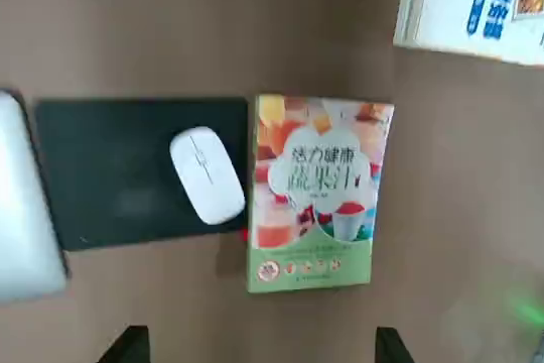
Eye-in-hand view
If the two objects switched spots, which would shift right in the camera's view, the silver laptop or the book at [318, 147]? The silver laptop.
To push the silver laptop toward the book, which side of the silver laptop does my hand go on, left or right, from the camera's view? Left.
